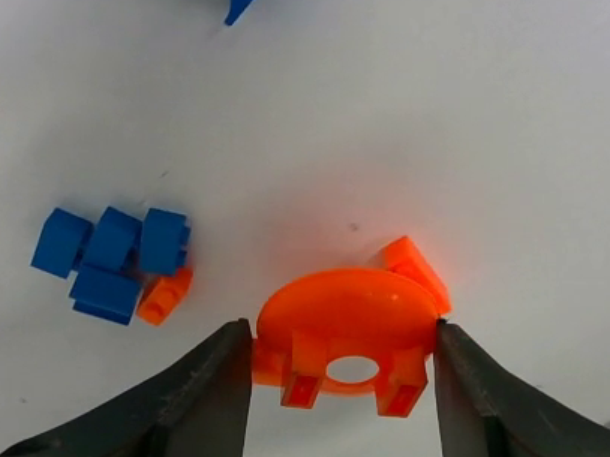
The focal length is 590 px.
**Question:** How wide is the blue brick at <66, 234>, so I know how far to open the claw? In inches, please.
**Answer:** 0.4 inches.

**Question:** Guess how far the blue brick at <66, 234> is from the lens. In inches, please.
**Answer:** 5.9 inches.

